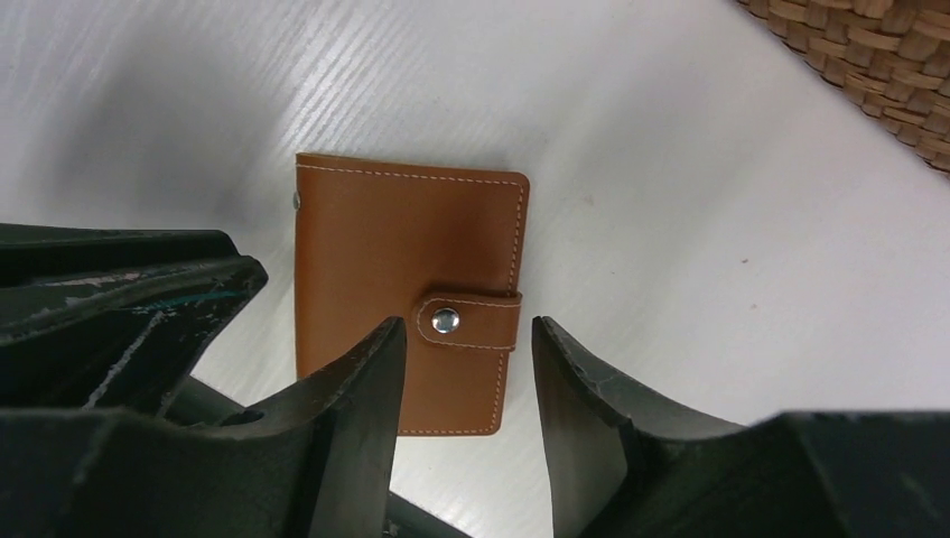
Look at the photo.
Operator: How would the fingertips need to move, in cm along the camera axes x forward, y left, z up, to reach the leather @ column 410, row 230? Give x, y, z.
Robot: [1.7, 2.0, 3.1]
